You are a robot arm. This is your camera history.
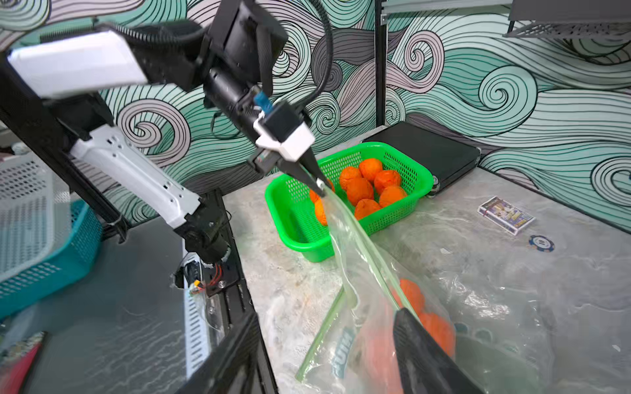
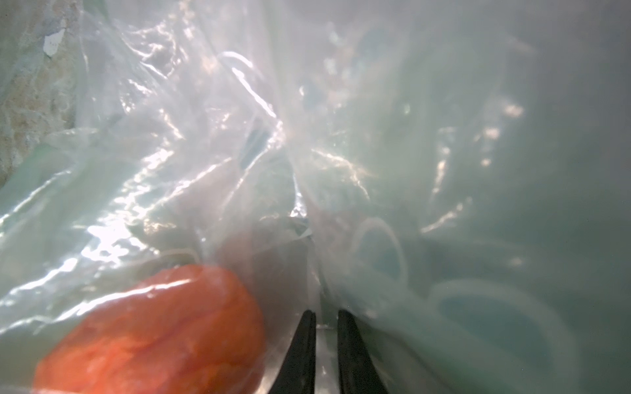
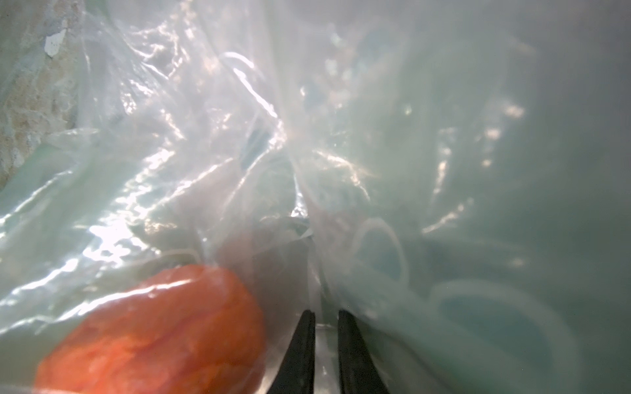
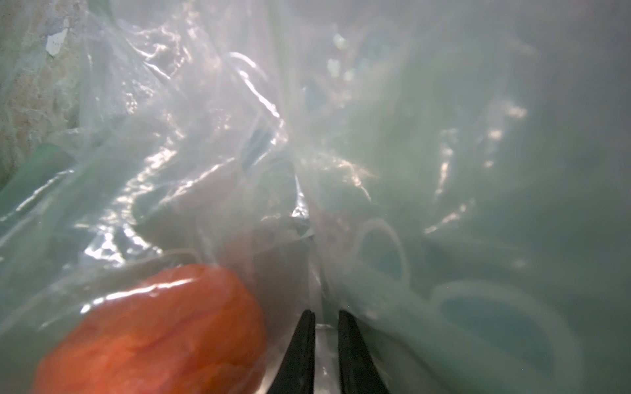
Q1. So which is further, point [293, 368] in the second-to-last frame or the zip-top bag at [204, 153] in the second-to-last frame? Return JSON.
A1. {"value": "zip-top bag at [204, 153] in the second-to-last frame"}

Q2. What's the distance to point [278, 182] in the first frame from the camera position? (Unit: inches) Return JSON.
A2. {"value_in": 23.3}

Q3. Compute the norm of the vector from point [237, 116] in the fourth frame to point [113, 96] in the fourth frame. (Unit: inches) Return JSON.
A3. {"value_in": 3.1}

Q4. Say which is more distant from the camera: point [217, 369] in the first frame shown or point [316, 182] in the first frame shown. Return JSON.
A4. {"value": "point [316, 182] in the first frame shown"}

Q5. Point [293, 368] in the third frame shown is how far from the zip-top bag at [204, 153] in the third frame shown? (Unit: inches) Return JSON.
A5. {"value_in": 3.1}

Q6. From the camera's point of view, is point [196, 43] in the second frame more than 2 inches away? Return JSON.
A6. {"value": true}

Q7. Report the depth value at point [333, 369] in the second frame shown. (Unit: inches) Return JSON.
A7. {"value_in": 3.8}

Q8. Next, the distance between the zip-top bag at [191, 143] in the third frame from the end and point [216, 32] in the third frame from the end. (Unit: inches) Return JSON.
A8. {"value_in": 1.7}

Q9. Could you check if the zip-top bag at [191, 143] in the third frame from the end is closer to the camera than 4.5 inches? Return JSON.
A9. {"value": true}

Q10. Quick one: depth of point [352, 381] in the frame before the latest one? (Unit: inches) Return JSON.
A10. {"value_in": 2.4}

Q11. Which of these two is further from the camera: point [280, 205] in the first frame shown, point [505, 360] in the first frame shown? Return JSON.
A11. {"value": "point [280, 205] in the first frame shown"}

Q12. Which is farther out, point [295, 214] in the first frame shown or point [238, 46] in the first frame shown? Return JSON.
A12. {"value": "point [295, 214] in the first frame shown"}

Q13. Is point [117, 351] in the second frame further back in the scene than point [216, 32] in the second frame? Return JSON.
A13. {"value": false}

